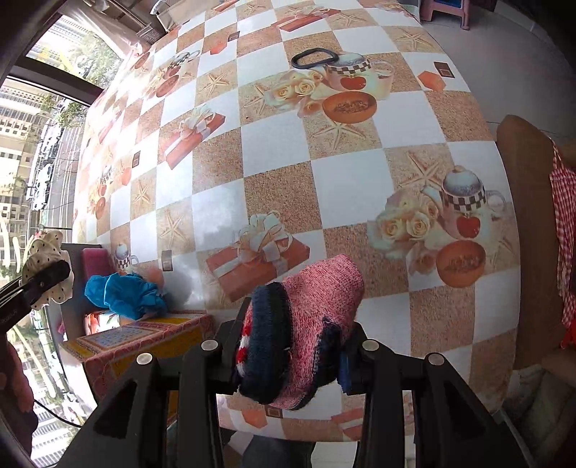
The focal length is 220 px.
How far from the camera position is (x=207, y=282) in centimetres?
21.6

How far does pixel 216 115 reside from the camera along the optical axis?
8.59 inches

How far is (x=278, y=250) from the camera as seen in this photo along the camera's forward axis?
7.69 inches

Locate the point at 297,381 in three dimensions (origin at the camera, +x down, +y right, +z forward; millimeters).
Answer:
(48, 2, 68)

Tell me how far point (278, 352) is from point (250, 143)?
0.198 meters

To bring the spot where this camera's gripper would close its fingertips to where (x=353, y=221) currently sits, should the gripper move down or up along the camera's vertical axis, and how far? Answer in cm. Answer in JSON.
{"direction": "up", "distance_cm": 5.7}

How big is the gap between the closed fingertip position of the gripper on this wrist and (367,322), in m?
0.082

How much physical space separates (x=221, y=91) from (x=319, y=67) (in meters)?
0.123

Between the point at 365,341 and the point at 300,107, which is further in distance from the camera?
the point at 300,107

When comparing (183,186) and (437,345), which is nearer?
(437,345)

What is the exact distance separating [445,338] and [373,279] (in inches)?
3.61

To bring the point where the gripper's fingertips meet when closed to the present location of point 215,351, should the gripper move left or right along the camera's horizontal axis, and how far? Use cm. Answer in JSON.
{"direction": "left", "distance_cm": 2.9}

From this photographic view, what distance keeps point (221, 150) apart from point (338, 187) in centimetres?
13.1

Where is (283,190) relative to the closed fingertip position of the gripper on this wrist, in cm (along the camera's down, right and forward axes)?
(-8.6, -0.7, 6.4)

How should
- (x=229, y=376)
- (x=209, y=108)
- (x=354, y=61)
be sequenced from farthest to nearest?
(x=209, y=108) > (x=354, y=61) > (x=229, y=376)

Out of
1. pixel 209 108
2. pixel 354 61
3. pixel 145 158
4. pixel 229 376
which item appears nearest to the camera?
pixel 229 376

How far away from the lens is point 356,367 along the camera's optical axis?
0.069 metres

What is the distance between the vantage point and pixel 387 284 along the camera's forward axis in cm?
16.9

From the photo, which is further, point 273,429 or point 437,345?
point 273,429

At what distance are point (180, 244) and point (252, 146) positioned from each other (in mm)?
131

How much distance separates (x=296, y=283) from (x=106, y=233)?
0.367 m

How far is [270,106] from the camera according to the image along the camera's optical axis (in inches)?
7.84

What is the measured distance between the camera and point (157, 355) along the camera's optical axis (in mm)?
136

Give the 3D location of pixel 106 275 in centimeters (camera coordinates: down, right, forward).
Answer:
(4.7, -29.7, 26.6)

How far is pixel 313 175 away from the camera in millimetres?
186

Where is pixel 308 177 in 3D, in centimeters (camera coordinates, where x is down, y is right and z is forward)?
(-6.0, 1.6, 18.7)

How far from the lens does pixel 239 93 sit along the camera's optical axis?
21.0cm
